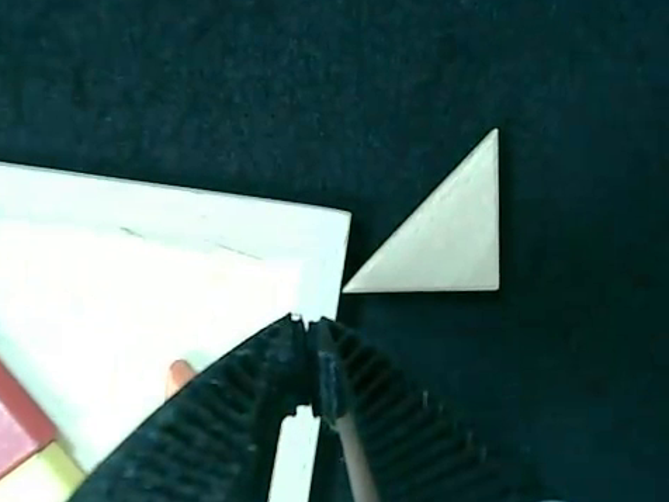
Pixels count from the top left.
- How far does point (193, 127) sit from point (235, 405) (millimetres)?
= 70
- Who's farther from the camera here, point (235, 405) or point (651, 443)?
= point (651, 443)
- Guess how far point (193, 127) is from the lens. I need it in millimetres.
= 147
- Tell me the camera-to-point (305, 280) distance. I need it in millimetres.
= 148
